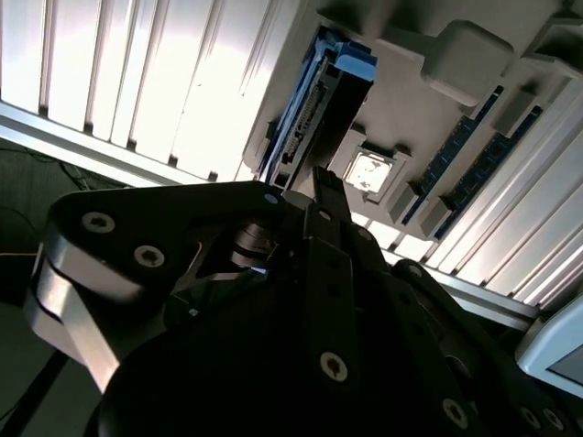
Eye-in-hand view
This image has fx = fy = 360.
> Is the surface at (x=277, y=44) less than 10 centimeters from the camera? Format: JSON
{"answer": false}
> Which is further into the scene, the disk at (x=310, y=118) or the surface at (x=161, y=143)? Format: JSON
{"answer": "surface at (x=161, y=143)"}
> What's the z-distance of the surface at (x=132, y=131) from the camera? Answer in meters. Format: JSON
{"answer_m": 0.329}
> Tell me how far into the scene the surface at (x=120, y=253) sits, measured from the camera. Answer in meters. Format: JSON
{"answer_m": 0.071}
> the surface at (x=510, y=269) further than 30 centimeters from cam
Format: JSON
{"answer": true}
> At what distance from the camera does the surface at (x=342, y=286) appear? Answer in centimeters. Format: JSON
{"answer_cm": 8.8}
